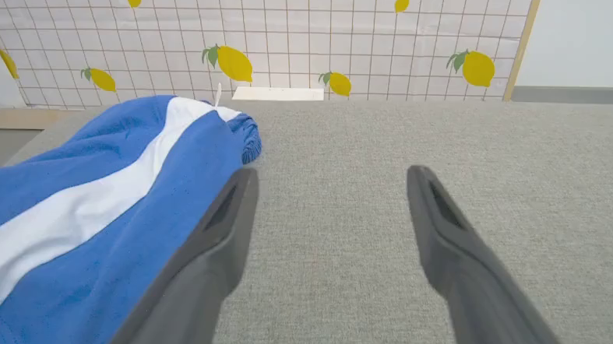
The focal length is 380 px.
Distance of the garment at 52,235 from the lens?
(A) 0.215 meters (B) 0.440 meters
A
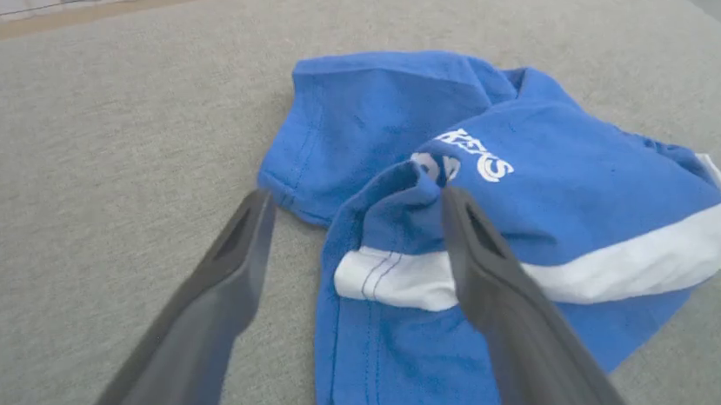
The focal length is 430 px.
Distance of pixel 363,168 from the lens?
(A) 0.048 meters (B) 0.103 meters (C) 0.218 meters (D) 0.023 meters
C
